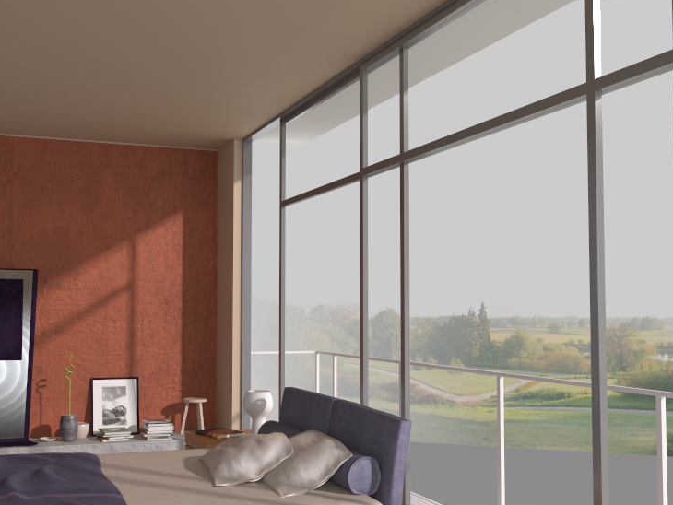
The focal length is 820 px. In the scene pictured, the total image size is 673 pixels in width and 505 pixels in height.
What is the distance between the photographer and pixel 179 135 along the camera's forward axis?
25.5ft

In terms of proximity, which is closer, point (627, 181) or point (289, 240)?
point (627, 181)

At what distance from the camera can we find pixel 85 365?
7795 mm

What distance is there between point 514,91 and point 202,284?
17.8 meters

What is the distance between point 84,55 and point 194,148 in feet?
10.0

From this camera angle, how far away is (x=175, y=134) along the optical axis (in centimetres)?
772

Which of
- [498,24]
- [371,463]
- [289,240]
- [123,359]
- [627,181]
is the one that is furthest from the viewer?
[289,240]

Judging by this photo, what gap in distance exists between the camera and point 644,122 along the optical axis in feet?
75.8

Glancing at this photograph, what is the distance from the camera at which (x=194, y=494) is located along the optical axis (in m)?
3.96

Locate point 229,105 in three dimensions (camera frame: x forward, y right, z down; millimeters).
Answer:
(6683, -881, -1205)

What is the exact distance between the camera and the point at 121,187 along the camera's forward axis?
8053 millimetres

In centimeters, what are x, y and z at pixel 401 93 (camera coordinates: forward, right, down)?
(507, 40, -98)

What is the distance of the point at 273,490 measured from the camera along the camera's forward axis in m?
4.07

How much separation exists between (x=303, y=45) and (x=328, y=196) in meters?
20.2

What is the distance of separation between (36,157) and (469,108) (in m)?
18.3

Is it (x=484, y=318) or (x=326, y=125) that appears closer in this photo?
(x=326, y=125)

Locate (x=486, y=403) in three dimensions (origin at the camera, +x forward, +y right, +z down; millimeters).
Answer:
(23699, 4285, 4329)

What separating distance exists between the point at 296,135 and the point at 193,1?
345 centimetres

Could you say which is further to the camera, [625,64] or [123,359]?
[625,64]

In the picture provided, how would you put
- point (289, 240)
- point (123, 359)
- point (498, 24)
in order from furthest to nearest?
point (289, 240) → point (123, 359) → point (498, 24)

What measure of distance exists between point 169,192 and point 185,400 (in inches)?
82.9

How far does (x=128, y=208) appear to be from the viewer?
807 cm

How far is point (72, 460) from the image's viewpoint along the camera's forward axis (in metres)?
4.63
